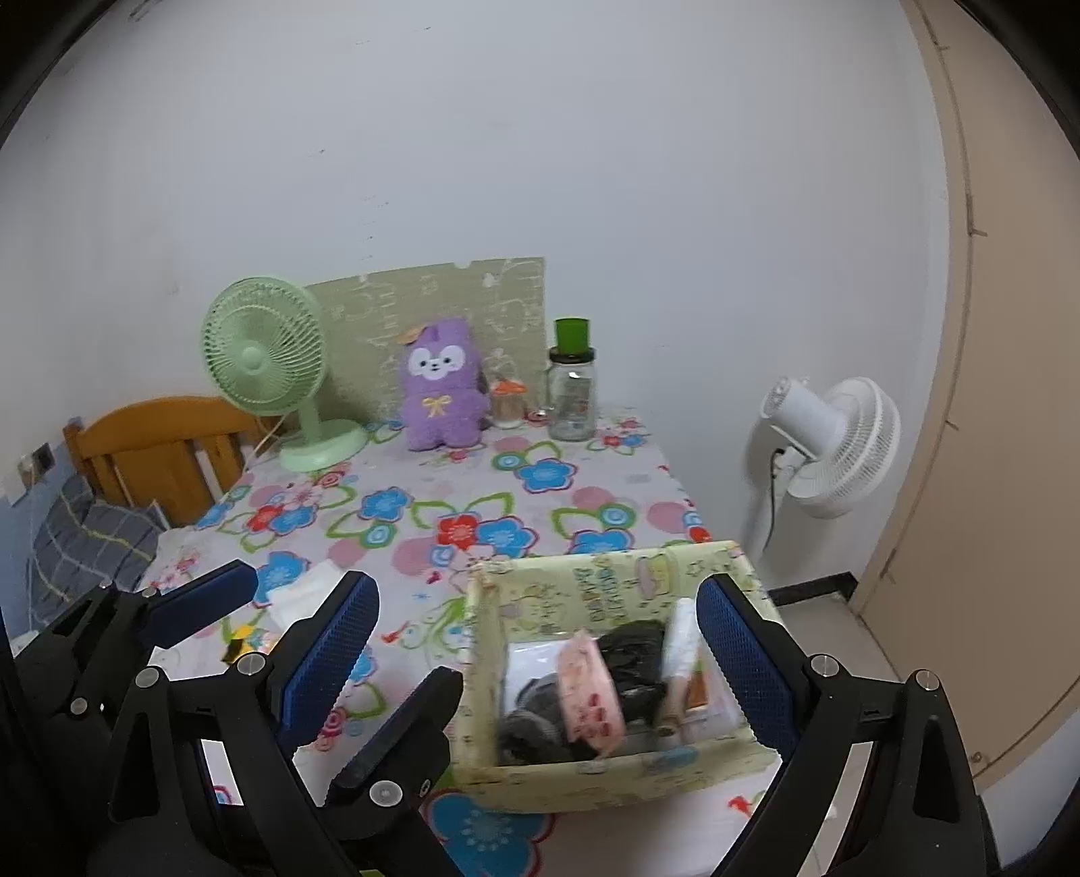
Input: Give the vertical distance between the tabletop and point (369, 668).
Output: approx. 0.0 centimeters
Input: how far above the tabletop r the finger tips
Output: approx. 19.7 centimeters
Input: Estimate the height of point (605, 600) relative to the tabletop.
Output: approx. 5.9 centimeters
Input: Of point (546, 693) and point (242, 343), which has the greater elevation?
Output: point (242, 343)
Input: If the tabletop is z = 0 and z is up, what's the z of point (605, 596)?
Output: approx. 6.3 centimeters
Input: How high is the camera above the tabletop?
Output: approx. 29.2 centimeters
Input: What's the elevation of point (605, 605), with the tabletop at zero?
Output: approx. 5.4 centimeters
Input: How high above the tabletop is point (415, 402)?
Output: approx. 7.5 centimeters
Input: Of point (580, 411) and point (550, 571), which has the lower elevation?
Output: point (580, 411)
